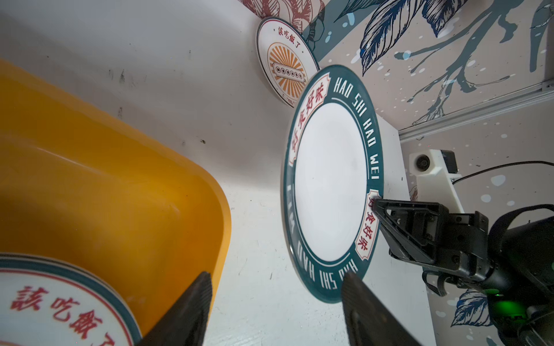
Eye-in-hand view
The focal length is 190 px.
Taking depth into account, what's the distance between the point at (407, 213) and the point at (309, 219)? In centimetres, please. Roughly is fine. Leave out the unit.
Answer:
16
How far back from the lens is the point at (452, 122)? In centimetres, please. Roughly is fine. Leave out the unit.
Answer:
72
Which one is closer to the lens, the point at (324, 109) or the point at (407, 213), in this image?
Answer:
point at (324, 109)
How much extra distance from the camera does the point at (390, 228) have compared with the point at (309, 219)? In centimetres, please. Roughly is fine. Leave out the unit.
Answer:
7
